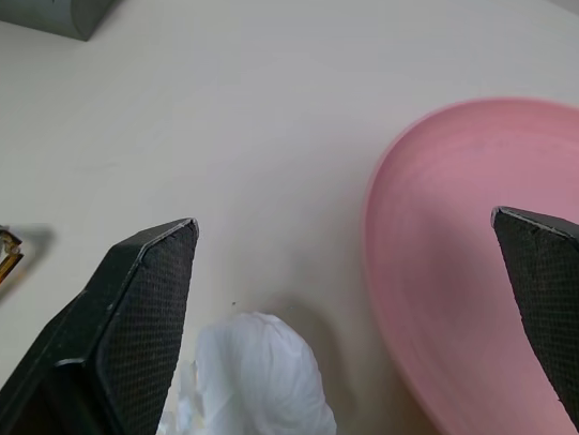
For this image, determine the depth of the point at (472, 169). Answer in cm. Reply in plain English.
The point at (472, 169) appears at a camera distance of 20.8cm.

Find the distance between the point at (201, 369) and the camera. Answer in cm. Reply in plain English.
The point at (201, 369) sits 12.3cm from the camera.

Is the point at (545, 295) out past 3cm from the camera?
Yes

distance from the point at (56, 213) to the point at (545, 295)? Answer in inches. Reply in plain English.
The point at (56, 213) and the point at (545, 295) are 7.0in apart.

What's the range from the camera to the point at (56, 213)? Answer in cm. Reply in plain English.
The range from the camera to the point at (56, 213) is 17.9cm.

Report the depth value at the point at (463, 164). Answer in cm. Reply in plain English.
The depth of the point at (463, 164) is 20.8cm.

